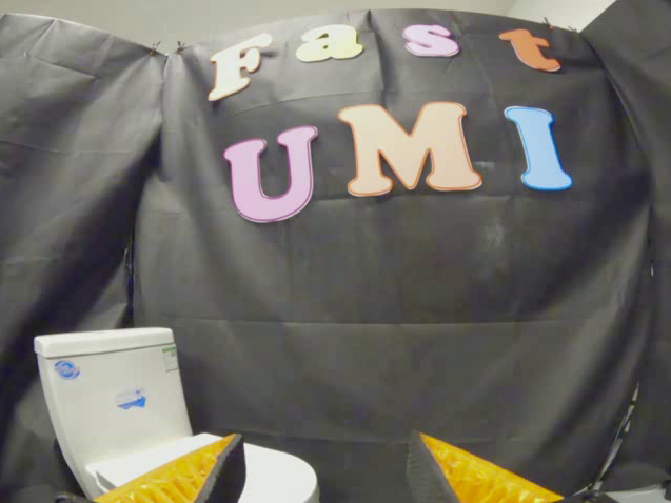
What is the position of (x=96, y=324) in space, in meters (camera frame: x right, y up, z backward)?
(-0.694, -0.209, -0.804)

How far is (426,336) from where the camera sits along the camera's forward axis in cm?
80.7

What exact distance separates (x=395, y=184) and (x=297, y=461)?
2.452 ft

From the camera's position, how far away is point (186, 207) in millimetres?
1014

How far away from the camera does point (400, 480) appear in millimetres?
729

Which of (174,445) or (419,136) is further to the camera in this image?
(419,136)

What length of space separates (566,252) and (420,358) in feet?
1.64

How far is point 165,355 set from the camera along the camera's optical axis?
711 mm

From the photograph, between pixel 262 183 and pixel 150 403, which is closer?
pixel 150 403

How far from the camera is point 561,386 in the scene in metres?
0.69

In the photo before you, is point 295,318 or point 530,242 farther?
point 295,318

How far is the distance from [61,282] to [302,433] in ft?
2.74

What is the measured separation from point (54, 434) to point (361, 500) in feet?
2.84

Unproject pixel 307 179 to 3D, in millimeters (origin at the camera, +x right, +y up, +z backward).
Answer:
(-75, 225, -910)

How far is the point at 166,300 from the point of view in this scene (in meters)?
0.95

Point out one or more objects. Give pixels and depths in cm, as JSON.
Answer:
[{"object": "toilet", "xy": [149, 440], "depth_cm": 57.5}]

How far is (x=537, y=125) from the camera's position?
78.6 centimetres

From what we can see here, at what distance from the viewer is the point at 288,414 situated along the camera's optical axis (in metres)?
0.84
